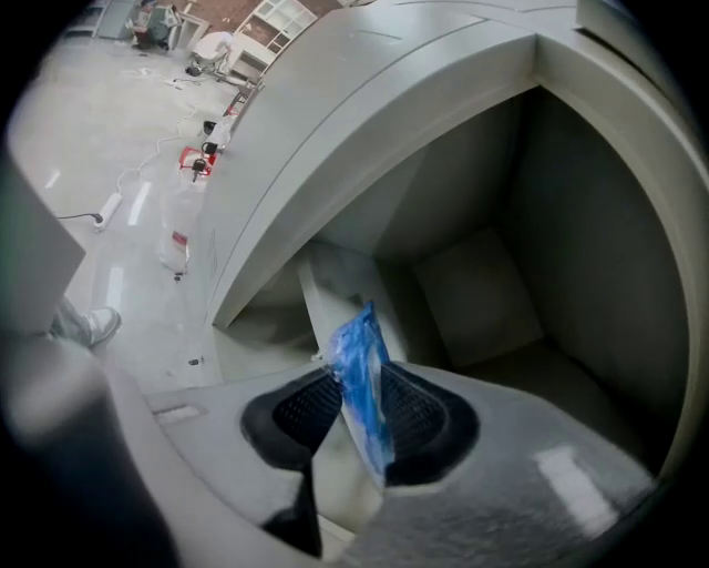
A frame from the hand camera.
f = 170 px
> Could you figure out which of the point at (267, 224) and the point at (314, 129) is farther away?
The point at (267, 224).
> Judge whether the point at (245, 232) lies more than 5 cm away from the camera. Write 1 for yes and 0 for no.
1
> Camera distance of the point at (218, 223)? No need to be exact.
About 17 cm.
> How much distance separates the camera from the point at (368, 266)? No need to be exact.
About 25 cm.
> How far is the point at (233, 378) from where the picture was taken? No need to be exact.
About 21 cm.
